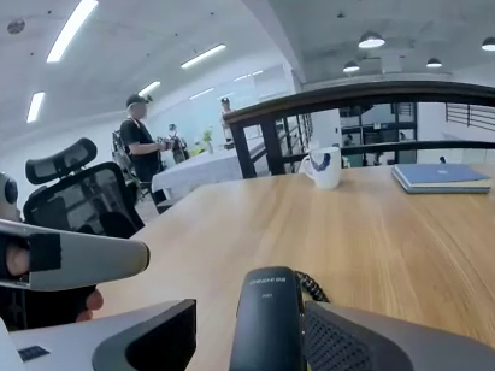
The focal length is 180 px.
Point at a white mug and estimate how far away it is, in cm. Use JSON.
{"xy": [322, 164], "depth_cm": 39.7}
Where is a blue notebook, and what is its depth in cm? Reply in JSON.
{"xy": [416, 177], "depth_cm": 32.4}
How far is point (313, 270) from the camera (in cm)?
22.5
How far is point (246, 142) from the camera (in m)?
0.779
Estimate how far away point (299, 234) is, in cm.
30.1
